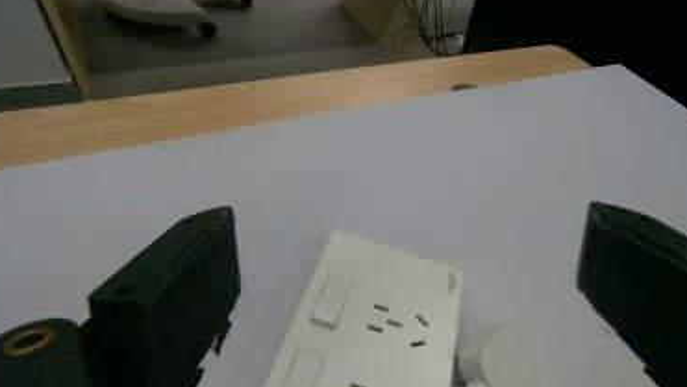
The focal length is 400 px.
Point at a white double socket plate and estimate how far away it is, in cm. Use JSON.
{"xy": [369, 339], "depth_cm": 20.6}
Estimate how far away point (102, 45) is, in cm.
149.5
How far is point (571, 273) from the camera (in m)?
0.290
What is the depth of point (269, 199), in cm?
29.2
